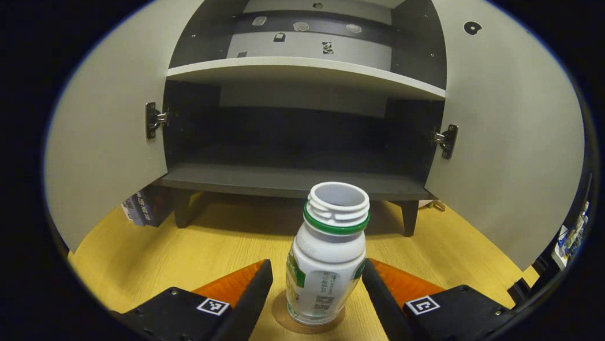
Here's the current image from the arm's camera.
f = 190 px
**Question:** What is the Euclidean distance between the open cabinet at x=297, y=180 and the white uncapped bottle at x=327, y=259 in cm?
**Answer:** 18.9 cm

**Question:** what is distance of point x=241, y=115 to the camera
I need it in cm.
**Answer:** 44.3 cm

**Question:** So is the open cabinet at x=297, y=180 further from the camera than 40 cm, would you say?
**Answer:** no

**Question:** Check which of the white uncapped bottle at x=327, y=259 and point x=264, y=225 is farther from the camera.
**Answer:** point x=264, y=225

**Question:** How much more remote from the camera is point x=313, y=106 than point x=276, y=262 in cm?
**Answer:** 17.4 cm

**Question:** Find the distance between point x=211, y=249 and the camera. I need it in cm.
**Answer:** 27.2 cm

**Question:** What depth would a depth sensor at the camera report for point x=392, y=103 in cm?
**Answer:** 40.9 cm

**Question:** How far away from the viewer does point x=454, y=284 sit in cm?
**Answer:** 17.8 cm

